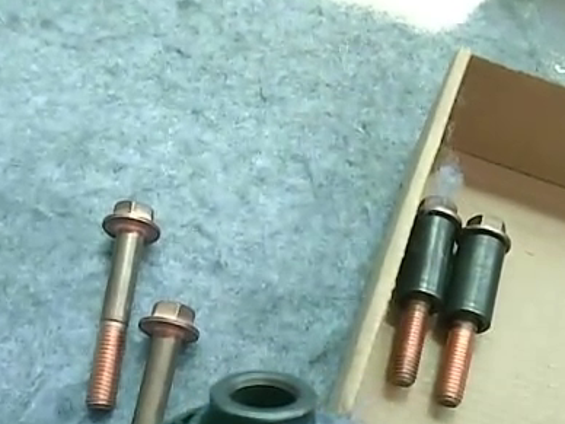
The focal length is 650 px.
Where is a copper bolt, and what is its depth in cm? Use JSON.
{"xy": [128, 223], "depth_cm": 23.3}
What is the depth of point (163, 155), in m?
0.265
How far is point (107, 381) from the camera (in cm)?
21.5
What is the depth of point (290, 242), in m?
0.255
